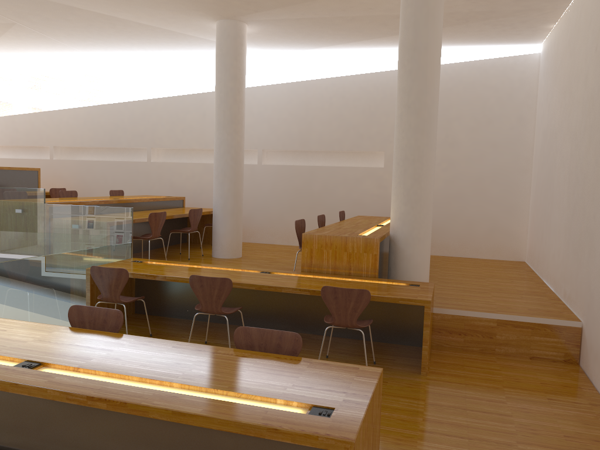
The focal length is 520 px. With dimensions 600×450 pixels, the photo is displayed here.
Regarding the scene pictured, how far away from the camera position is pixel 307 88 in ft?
28.6

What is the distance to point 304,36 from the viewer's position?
7.60 m

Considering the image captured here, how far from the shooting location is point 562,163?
569 cm

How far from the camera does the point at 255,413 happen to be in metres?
1.99

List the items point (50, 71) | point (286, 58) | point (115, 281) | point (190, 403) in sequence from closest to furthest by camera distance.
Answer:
1. point (190, 403)
2. point (115, 281)
3. point (286, 58)
4. point (50, 71)

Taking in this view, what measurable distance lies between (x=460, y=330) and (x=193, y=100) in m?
6.54

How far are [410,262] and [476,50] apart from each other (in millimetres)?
4454

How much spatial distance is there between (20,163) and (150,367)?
9.65 meters

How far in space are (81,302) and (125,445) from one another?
324cm

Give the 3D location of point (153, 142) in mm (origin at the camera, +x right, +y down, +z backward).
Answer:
(-2705, -1523, -9613)

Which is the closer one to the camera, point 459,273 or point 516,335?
point 516,335

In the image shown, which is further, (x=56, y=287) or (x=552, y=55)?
(x=552, y=55)

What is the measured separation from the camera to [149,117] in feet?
31.5

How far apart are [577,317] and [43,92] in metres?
10.1

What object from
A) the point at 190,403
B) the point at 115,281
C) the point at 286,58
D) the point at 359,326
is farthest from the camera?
the point at 286,58

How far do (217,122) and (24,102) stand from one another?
18.5 feet

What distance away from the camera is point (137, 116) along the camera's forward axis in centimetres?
967

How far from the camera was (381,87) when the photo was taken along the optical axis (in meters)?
8.38

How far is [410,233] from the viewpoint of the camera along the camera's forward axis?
17.2ft

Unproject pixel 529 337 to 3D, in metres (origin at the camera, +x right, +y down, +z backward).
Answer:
(2.02, 0.99, -4.57)

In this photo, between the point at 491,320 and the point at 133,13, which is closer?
the point at 491,320

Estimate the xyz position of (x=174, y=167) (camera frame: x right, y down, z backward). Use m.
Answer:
(-2.29, -1.06, -9.53)

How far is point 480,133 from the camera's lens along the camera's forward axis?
801cm
